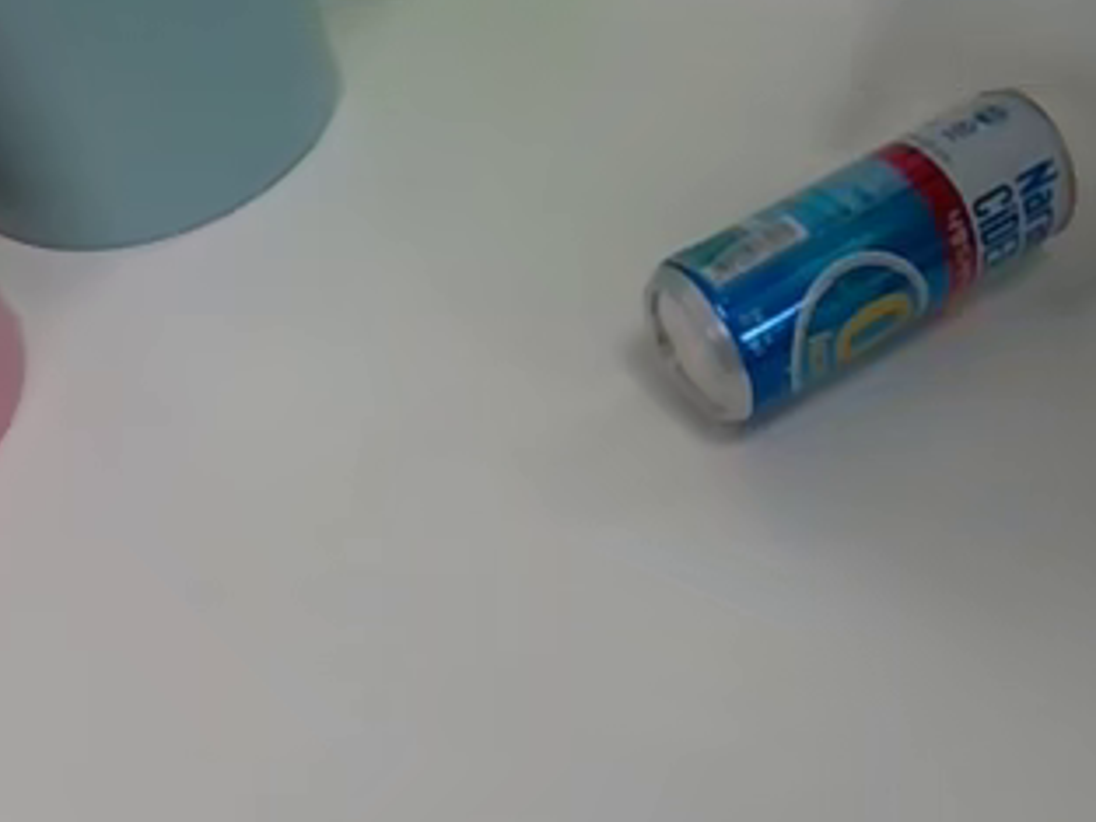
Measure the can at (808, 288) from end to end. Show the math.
True size ≈ 13.8 cm
Edges: (667, 362), (1065, 155)
Size in the image = √((1065 − 667)² + (362 − 155)²) = 449 px
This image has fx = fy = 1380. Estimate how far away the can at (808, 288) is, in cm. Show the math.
Distance = focal length × true size ÷ size in the image = 1380 × 13.8 ÷ 449 = 42.4 cm
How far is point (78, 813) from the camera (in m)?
0.37
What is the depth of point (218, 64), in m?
0.45
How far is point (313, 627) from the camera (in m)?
0.39
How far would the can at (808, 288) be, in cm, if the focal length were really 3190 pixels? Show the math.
Distance = focal length × true size ÷ size in the image = 3190 × 13.8 ÷ 449 = 98.0 cm
